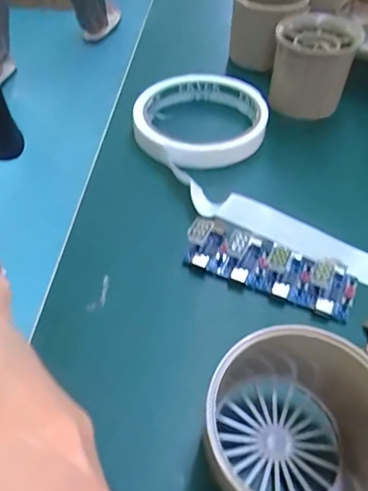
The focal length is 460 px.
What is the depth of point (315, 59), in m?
0.294
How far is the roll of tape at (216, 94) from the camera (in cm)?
32.1
